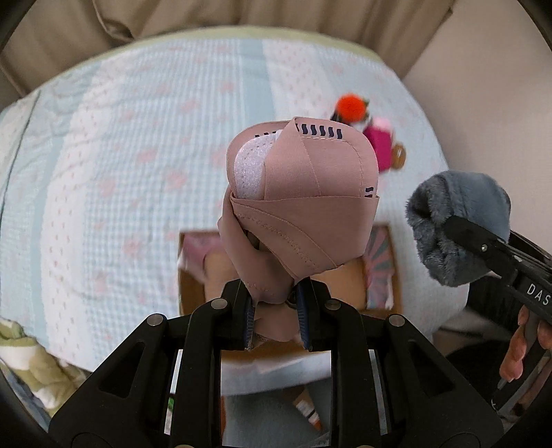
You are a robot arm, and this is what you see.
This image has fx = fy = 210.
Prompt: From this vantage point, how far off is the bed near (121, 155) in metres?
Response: 0.377 metres.

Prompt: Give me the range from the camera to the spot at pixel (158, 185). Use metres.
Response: 0.379 metres.

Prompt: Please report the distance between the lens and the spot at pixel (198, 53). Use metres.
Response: 0.503 metres.

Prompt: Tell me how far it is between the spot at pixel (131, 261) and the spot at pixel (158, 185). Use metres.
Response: 0.161 metres.

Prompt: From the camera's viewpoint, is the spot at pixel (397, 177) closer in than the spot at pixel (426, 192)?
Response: Nope.

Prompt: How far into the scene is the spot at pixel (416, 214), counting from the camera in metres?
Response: 0.165 metres.

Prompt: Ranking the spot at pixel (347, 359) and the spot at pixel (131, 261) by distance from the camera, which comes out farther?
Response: The spot at pixel (131, 261).

